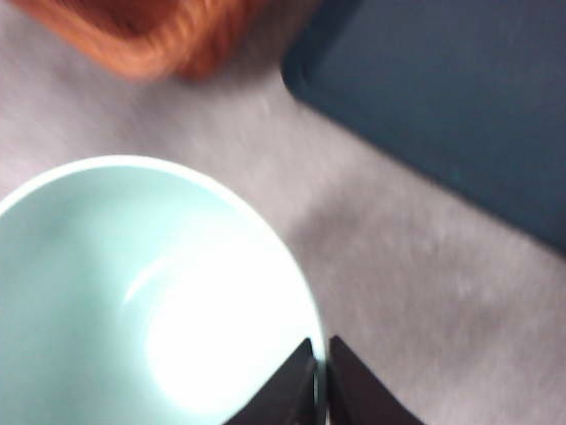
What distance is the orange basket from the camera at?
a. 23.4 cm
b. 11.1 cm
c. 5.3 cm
a.
